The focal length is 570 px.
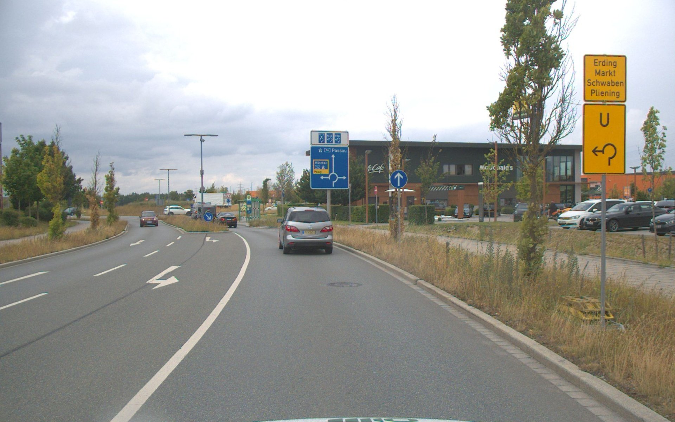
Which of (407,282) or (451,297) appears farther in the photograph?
(407,282)

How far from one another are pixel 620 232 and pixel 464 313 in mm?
23039

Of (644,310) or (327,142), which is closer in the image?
(644,310)

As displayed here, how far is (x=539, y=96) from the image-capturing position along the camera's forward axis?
29.9 ft

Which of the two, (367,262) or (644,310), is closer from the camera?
(644,310)

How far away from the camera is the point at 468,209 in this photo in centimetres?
6655

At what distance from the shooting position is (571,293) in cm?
882

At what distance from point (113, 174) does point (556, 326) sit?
54020mm

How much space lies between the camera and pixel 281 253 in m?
20.3

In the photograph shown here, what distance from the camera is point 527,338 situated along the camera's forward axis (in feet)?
21.1

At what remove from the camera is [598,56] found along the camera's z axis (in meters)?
7.42

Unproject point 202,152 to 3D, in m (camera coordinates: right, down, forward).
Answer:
(-10.89, -4.04, 44.07)

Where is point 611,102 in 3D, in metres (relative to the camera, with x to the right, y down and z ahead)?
(3.52, -1.32, 7.44)

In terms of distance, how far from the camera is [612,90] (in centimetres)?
742

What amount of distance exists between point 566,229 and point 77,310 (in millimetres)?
28861

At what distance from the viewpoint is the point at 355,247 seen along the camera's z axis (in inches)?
847

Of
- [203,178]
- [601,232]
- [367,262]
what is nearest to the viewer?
[367,262]

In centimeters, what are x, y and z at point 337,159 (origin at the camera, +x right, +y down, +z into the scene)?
(-36, -295, 3619)

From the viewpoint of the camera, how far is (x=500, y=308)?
8056mm

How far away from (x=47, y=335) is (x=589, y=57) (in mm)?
7646

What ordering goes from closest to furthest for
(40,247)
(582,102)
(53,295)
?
(582,102)
(53,295)
(40,247)

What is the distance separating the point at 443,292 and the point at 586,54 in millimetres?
4323

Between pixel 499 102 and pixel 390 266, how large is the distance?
6.27 metres
